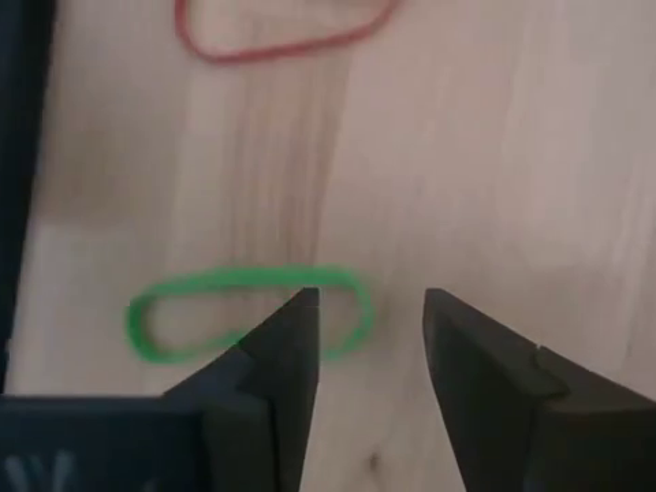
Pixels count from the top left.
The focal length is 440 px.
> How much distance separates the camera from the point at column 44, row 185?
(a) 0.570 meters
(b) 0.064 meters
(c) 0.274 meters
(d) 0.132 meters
d
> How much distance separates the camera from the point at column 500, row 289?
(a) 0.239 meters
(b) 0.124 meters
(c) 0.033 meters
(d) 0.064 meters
b
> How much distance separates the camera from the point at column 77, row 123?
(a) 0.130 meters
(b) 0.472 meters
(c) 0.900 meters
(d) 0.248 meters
a
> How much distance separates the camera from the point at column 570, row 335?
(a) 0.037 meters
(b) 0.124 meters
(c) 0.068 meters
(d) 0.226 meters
b
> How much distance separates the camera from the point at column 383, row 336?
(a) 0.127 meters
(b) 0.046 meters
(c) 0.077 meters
a
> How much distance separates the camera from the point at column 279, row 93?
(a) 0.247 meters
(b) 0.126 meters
b
